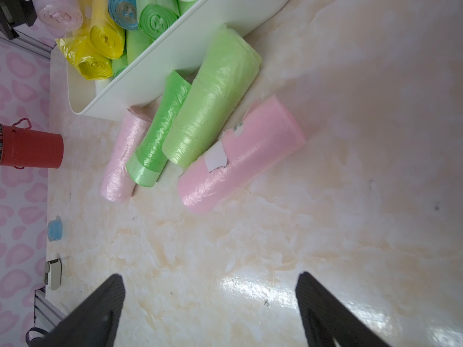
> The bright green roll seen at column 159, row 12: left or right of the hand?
Left
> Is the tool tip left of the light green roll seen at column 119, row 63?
No
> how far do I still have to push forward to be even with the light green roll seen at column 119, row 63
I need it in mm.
271mm
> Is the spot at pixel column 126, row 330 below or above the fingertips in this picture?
Below
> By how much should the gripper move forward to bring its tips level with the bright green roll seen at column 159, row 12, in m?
0.187m
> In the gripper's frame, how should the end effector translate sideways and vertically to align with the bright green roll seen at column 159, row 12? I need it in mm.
50mm to the left, then 138mm up
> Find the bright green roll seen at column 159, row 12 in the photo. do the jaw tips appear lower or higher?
Lower
